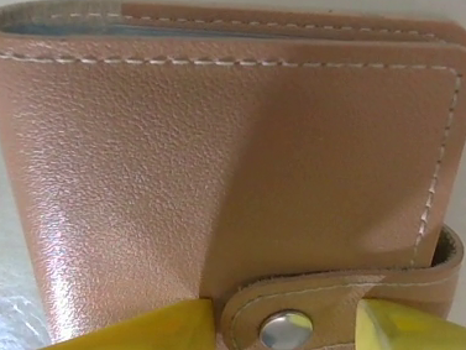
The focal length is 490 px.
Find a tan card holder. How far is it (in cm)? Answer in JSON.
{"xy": [256, 161], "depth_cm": 7.3}
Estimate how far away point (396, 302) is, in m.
0.088
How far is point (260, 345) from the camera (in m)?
0.090
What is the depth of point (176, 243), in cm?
8.1
